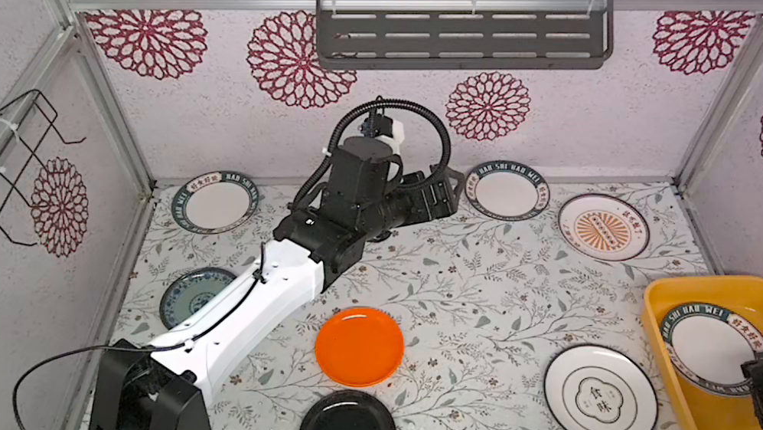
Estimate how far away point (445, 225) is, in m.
1.17
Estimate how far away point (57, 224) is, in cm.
97.6
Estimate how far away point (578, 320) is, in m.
1.03
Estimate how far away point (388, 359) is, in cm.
96.8
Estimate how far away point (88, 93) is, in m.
1.07
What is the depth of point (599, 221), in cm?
117.1
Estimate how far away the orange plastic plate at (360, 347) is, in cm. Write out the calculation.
Physical size: about 14.8 cm
Edges: (330, 317), (391, 377)
Size in the image = sqrt((391 - 330)^2 + (377 - 317)^2) = 86 px
Focal length: about 570 px
Distance from the camera = focal length * physical size / size in the image = 570 * 14.8 / 86 = 98.1 cm
